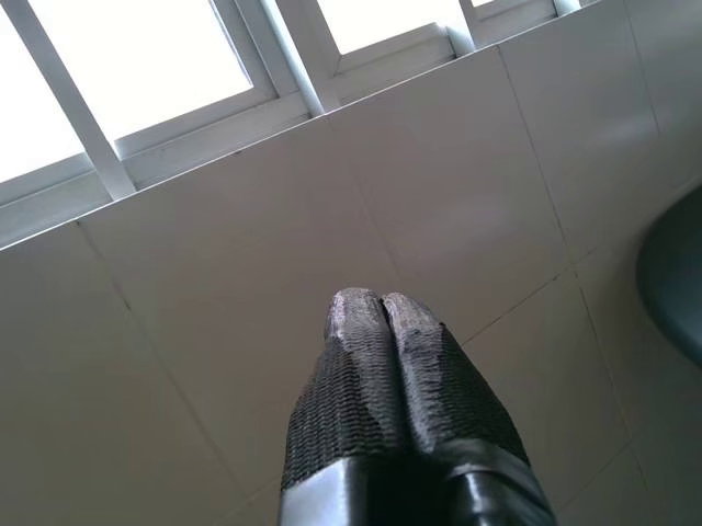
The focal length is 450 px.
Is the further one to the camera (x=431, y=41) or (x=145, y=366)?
(x=431, y=41)

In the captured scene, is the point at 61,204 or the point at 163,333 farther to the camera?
the point at 61,204

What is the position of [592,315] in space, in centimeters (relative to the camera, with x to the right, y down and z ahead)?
(28.0, 6.0, 51.9)

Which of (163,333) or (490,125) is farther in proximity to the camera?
(490,125)

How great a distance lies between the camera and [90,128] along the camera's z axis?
0.340m

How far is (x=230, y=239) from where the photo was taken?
332mm

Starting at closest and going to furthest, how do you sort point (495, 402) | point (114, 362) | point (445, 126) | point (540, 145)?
point (495, 402), point (114, 362), point (445, 126), point (540, 145)

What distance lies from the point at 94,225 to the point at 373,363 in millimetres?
288

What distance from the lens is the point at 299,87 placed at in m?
0.438

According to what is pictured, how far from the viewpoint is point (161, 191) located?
1.013ft

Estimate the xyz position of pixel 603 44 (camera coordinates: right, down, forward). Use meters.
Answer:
(0.282, -0.247, 0.496)

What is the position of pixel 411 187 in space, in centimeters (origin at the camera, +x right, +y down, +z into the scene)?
(5.2, -6.7, 39.8)

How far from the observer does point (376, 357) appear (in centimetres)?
6.7

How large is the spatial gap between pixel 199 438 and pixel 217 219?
0.541 feet

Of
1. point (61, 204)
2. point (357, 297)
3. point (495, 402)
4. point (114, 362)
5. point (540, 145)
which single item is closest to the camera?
point (495, 402)

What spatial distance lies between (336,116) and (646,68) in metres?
0.419

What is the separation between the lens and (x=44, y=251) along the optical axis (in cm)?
28.2

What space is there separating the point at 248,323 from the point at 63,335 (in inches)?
4.78

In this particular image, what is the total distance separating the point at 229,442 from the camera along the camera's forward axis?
344 millimetres

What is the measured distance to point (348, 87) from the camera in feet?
1.492

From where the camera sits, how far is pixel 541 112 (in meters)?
0.462

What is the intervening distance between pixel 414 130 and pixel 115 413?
0.324 metres

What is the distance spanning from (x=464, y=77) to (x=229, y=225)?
0.851ft
